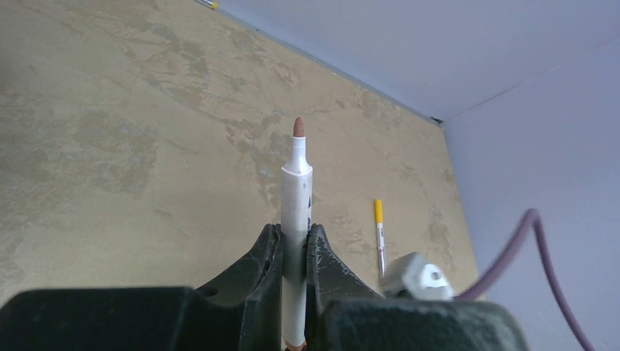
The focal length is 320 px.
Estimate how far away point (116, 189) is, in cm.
30.2
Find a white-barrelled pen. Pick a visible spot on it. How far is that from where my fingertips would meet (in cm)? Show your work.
Where the fingertips would meet: pixel (298, 229), depth ~ 14.8 cm
White-barrelled pen: pixel (295, 221), depth ~ 12.5 cm
Forward = object depth - fingertip depth = 12.5 - 14.8 = -2.3 cm
Right of the fingertips ~ 0.0 cm
Down from the fingertips ~ -0.7 cm
Total distance = sqrt(forward**2 + right**2 + down**2) = sqrt((-2.3)**2 + 0.0**2 + (-0.7)**2) = 2.4 cm
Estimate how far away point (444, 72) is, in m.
0.703
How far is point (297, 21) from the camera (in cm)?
53.8
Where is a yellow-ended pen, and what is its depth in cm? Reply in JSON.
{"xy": [377, 201], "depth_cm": 55.2}
